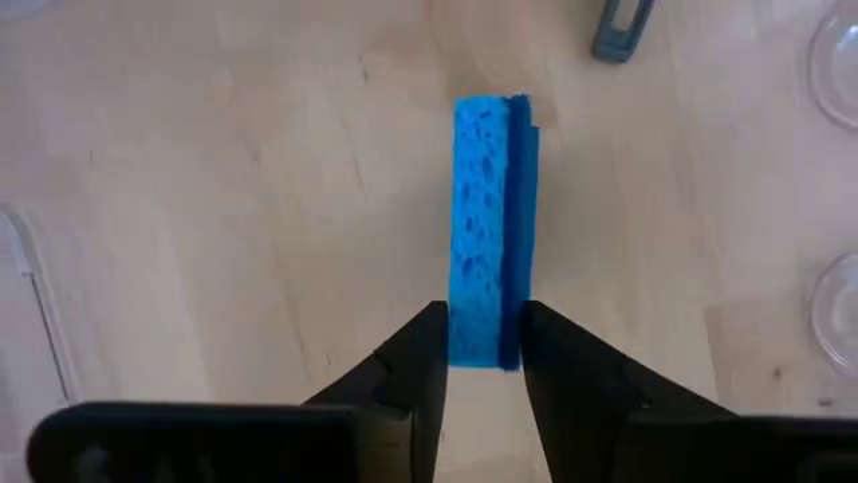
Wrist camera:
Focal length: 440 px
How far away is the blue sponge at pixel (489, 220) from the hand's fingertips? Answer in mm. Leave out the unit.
28
